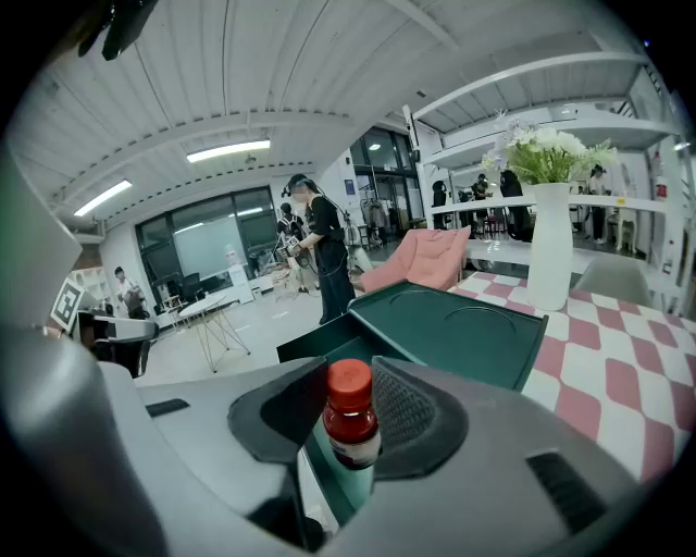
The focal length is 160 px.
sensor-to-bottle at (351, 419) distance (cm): 9
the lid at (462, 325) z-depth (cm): 16
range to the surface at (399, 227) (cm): 551
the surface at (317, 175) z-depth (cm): 391
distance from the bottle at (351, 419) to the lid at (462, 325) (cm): 15
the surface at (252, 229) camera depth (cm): 367
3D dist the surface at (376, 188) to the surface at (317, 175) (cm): 211
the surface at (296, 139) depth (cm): 249
